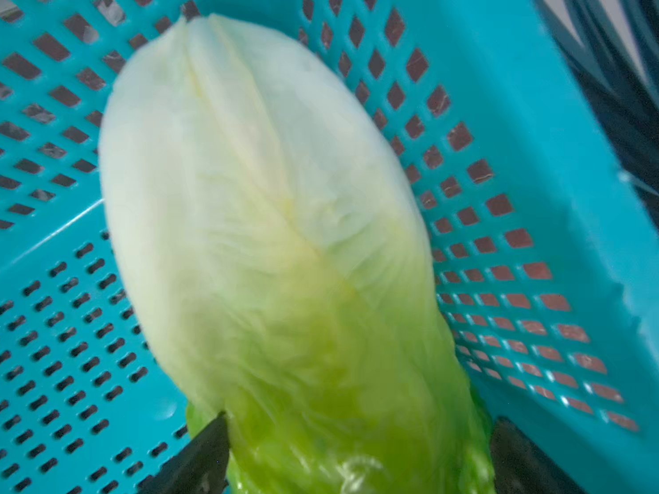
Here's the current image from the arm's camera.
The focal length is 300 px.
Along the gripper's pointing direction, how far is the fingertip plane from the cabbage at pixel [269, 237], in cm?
1.0cm
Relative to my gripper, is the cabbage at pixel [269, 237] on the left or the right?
left
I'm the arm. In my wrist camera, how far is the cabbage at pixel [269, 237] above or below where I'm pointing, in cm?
up by 5.8cm
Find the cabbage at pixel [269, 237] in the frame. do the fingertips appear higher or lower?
lower
